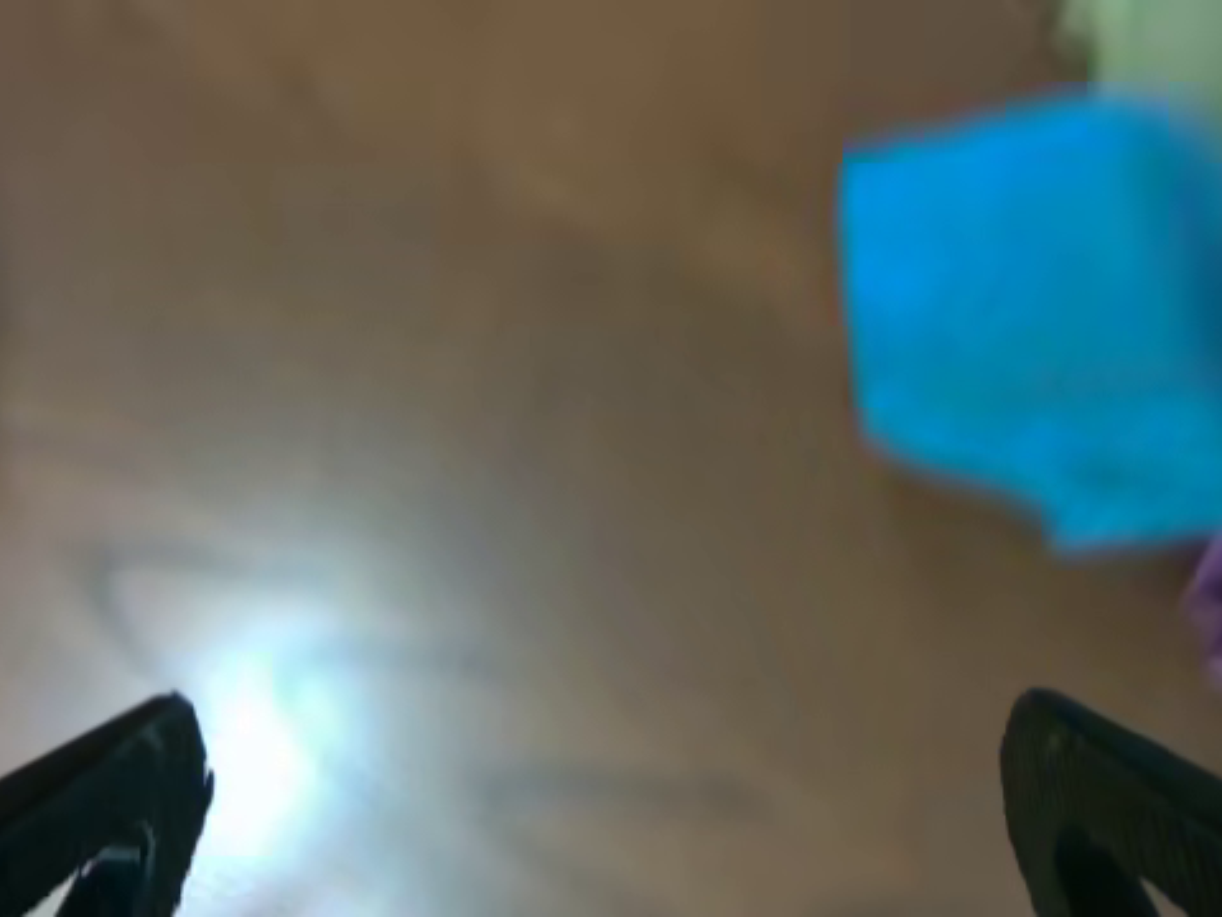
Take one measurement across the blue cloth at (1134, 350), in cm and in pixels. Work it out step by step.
Actual size: about 16.4 cm
Endpoints: (1117, 100), (1147, 540)
Size in pixels = sqrt((1147 - 1117)^2 + (540 - 100)^2) = 441 px
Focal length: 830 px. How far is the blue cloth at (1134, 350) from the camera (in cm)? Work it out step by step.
Depth = focal length * actual size / size in pixels = 830 * 16.4 / 441 = 30.9 cm
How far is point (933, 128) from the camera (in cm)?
33.3
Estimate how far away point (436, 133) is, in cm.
34.9
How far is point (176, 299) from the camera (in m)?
0.352
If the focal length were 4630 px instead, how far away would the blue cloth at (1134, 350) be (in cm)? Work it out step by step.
Depth = focal length * actual size / size in pixels = 4630 * 16.4 / 441 = 172.2 cm
